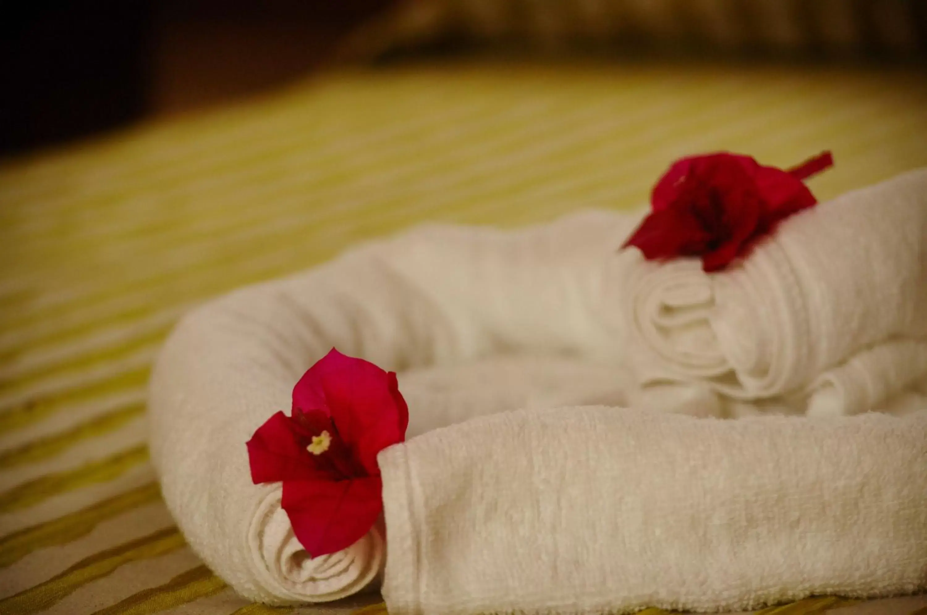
Query: How long do you think the red bougainvillea flower located at (720, 206) is (meters)? Format: JSON
Result: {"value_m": 0.07}
